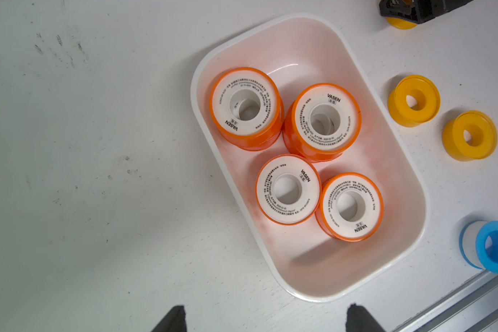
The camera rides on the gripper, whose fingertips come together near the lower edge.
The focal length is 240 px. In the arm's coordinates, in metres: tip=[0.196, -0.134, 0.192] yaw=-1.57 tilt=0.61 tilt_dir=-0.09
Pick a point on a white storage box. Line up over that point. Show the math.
White storage box: pixel (406, 177)
Going straight down, the gripper lands at: (267, 262)
Error right in the picture ≈ 0.138 m
Error up in the picture ≈ 0.072 m
Picture right, in the arm's axes = (cos(yaw), sin(yaw)) = (cos(-1.57), sin(-1.57)) = (0.001, -1.000)
Picture up, in the arm's axes = (-sin(yaw), cos(yaw)) = (1.000, 0.001)
Move = error right × picture right + error up × picture up = 0.138 × (0.001, -1.000) + 0.072 × (1.000, 0.001) = (0.072, -0.138) m
Goal = tip + move = (0.196, -0.134) + (0.072, -0.138) = (0.268, -0.272) m
Length of the move = √(0.072² + (-0.138)²) = 0.156 m
Already lined up (within 0.02 m)? 0.156 ≥ 0.02, so no
